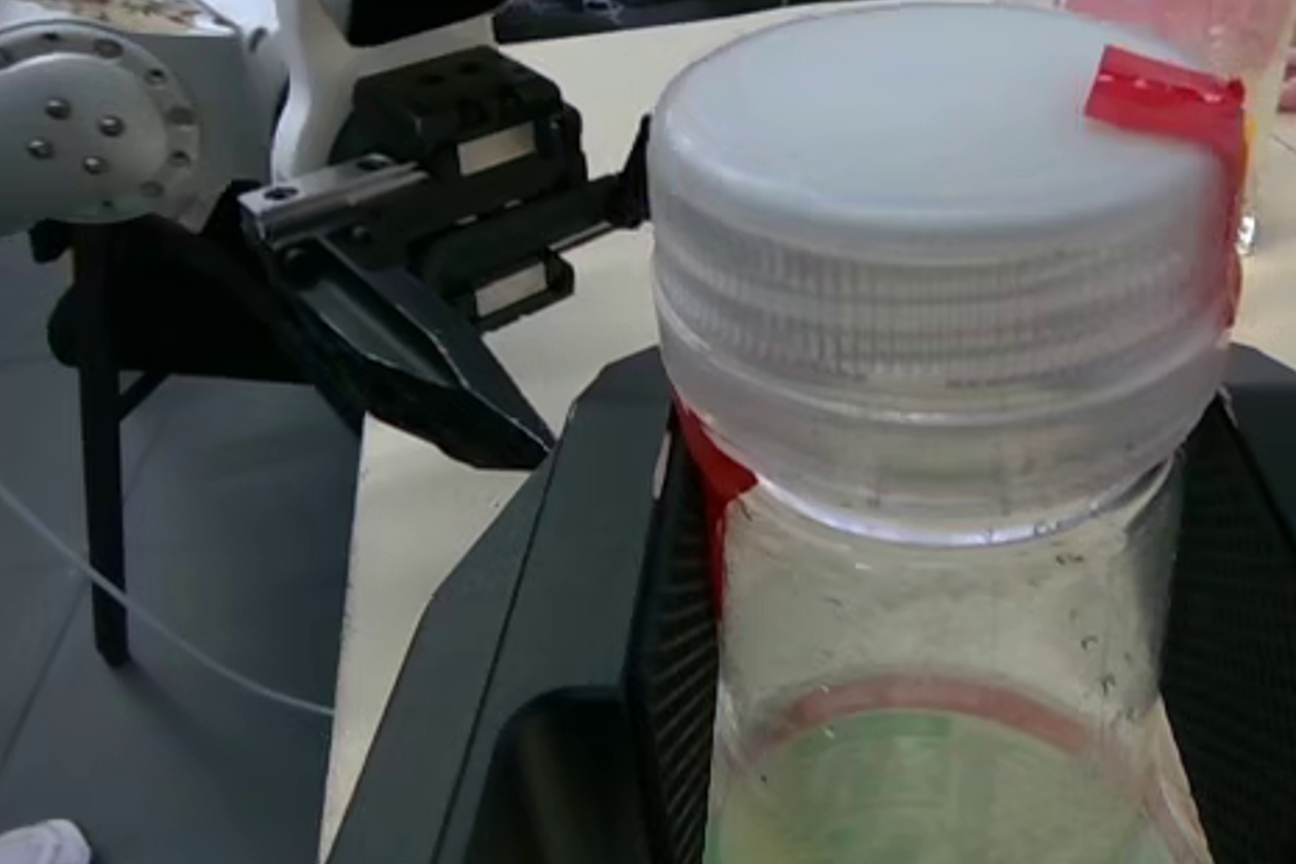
the white cap @ column 943, row 285 grip opening ... 35 mm.
